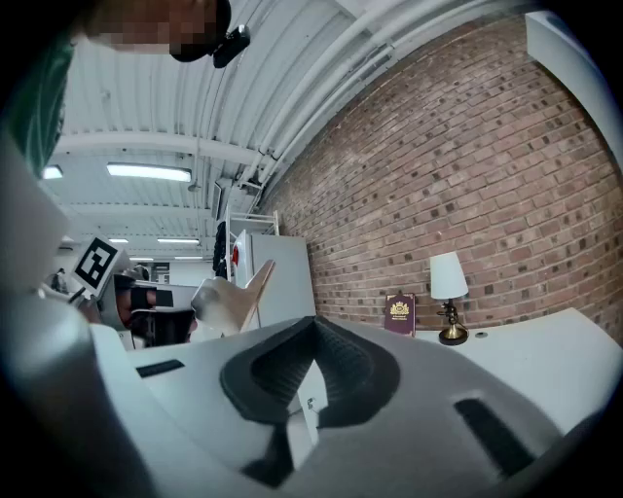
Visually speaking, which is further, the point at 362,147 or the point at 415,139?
the point at 362,147

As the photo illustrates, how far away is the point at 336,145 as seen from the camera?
3.648ft

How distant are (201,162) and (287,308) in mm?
2383

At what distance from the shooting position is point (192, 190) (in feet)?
5.347

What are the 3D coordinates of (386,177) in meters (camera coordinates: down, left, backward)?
(-0.407, -0.441, -0.793)

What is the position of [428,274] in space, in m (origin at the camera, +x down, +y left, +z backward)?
(0.151, -0.572, -0.618)

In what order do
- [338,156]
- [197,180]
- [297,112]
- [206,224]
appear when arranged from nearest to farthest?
[338,156]
[297,112]
[197,180]
[206,224]

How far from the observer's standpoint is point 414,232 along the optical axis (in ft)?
2.239

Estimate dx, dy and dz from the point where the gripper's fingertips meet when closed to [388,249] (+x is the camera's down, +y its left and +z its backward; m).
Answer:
(-0.025, -0.439, -0.689)

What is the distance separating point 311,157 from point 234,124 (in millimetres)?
1056

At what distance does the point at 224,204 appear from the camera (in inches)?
95.49

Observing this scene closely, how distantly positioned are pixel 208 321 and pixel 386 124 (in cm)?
123.9

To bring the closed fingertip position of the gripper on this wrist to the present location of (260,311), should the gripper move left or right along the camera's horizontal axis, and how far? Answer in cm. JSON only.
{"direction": "left", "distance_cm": 35.5}

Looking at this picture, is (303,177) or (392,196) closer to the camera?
(392,196)

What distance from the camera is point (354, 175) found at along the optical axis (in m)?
0.977

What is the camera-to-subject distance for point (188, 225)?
3.014 meters

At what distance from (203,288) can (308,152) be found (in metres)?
1.659

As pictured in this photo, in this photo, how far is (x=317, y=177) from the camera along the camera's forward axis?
1300mm

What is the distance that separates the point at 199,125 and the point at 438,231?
2.385 meters

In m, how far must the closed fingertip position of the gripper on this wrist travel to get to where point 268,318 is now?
0.992

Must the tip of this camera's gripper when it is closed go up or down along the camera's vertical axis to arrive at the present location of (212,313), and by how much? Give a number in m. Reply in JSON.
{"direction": "down", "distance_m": 0.033}

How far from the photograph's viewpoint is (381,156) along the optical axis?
2.656ft

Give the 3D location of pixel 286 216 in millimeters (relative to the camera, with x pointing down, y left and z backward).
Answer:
(-343, 331, -1749)

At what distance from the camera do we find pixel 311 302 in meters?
1.183

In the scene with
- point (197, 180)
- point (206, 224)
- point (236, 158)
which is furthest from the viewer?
point (206, 224)

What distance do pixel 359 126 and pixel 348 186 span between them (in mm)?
490

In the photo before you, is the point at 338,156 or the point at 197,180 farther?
the point at 197,180
